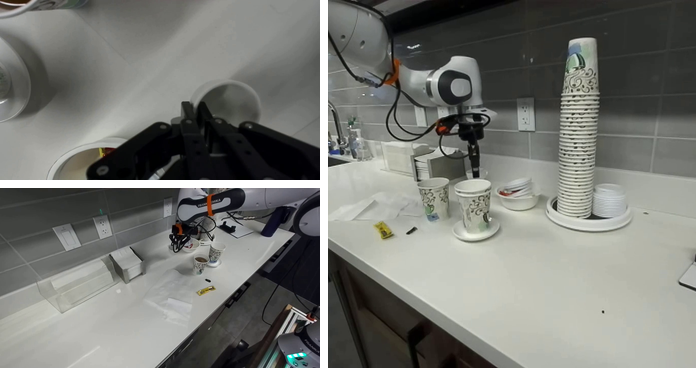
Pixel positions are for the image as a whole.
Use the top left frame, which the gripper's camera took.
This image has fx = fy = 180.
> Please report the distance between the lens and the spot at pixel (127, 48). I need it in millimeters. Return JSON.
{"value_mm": 229}
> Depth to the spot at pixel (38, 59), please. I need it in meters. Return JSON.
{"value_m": 0.23}
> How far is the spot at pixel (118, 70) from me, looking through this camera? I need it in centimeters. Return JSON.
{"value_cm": 24}
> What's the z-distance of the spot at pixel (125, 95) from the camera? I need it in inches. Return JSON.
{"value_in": 10}
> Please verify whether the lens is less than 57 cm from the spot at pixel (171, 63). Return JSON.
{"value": true}
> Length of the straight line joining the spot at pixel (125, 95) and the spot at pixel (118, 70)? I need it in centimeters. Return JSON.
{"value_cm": 4}
